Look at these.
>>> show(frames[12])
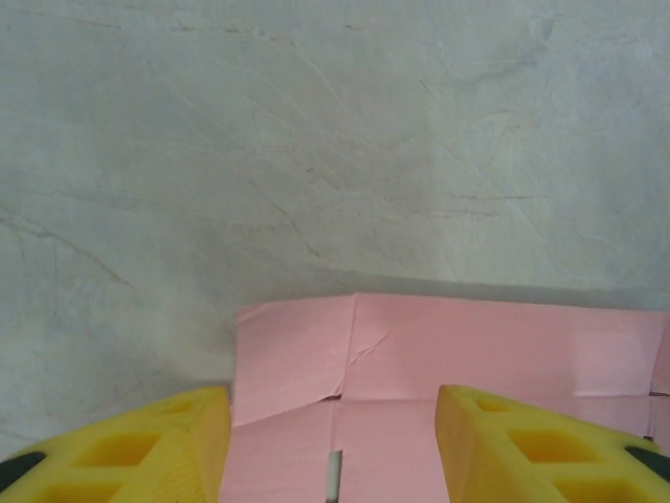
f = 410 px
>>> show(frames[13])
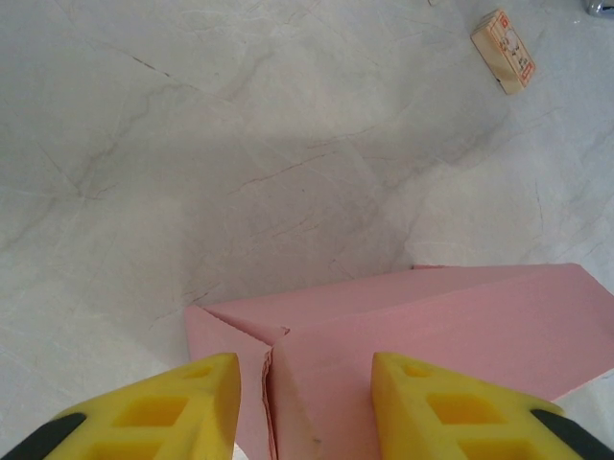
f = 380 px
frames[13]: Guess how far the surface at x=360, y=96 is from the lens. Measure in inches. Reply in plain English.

Around 9.3 inches.

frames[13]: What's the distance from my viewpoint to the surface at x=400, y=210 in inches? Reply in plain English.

About 9.9 inches.

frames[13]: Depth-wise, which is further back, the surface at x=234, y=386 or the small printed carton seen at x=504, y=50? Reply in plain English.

Probably the small printed carton seen at x=504, y=50.

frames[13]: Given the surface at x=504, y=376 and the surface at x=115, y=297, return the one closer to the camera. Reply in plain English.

The surface at x=504, y=376 is nearer.

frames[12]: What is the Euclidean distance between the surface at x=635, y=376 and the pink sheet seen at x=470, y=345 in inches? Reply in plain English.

I'd say 3.4 inches.

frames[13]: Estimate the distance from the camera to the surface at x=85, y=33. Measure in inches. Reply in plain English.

I'd estimate 6.5 inches.

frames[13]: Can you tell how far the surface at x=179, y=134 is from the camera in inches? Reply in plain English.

I'd say 7.2 inches.

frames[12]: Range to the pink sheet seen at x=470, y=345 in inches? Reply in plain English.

Roughly 6.3 inches from the viewpoint.

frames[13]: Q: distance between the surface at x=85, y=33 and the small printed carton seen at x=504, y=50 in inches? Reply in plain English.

Looks like 11.1 inches.

